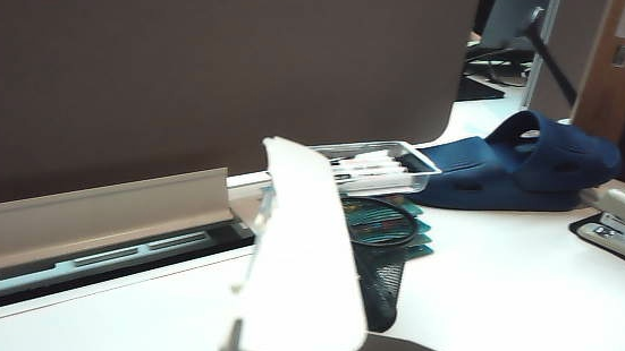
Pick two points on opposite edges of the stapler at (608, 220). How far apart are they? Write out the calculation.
Real size ~ 7.1 cm
Opposite edges: (608, 190), (608, 249)
Apparent size = 249 - 190 = 59 px
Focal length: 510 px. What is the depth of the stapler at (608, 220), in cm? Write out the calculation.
Depth = focal length * real size / apparent size = 510 * 7.1 / 59 = 61.4 cm
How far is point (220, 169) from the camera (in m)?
0.635
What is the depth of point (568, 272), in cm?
58.1
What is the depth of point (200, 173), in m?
0.623
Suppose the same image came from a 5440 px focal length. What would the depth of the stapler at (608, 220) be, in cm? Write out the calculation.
Depth = focal length * real size / apparent size = 5440 * 7.1 / 59 = 654.6 cm
